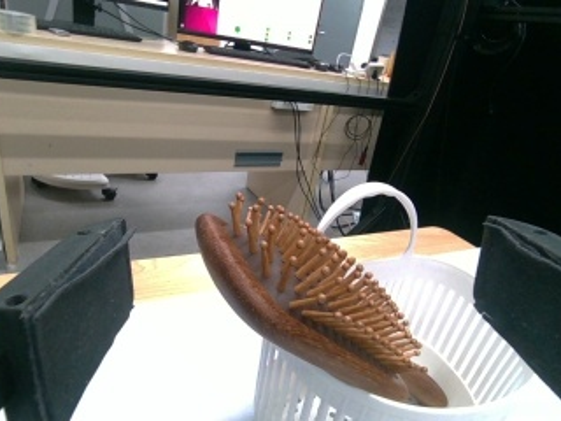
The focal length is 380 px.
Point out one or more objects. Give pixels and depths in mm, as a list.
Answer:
- brush [284, 290]: 136 mm

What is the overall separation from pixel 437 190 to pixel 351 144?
0.417 metres

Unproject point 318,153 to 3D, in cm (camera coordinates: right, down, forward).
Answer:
(16.0, -24.6, 165.4)

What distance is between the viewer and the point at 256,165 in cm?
156.1

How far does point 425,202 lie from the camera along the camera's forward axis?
1518mm

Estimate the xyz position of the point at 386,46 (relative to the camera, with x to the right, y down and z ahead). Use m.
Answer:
(1.113, -1.730, 4.059)

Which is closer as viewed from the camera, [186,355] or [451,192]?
[186,355]

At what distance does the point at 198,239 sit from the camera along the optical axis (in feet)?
0.509

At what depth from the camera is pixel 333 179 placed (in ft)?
6.112

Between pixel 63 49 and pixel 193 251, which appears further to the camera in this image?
pixel 193 251

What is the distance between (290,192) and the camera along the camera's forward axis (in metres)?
1.782

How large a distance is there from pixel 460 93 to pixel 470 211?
0.435 meters

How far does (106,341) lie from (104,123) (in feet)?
4.216

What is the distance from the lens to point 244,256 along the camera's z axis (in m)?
0.145

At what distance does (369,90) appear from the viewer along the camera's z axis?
1.586 metres

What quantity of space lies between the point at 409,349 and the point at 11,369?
0.170m

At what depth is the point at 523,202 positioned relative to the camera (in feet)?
4.257

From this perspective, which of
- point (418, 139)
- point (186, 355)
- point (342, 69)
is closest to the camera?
point (186, 355)
